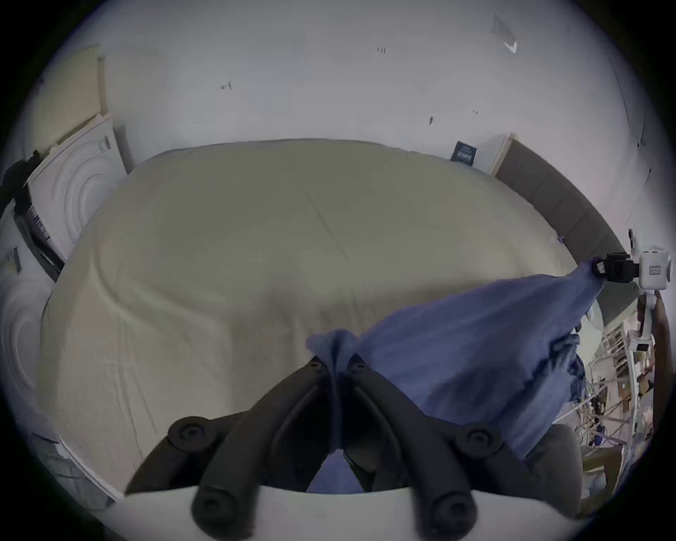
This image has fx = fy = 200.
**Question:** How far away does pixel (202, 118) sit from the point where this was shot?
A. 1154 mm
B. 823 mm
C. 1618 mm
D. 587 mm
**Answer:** D. 587 mm

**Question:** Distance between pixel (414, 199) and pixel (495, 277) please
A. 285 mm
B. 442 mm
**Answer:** A. 285 mm

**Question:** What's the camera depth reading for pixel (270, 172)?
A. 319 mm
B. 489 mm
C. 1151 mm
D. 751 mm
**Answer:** B. 489 mm

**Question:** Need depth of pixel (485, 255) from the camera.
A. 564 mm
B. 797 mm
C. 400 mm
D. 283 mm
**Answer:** C. 400 mm

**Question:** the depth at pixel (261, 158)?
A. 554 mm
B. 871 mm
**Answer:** A. 554 mm

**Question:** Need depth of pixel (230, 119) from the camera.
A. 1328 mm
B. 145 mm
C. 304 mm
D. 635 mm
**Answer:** D. 635 mm

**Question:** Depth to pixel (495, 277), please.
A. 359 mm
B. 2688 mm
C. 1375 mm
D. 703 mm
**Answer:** A. 359 mm

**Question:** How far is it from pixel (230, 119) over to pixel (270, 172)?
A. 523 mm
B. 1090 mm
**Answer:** A. 523 mm

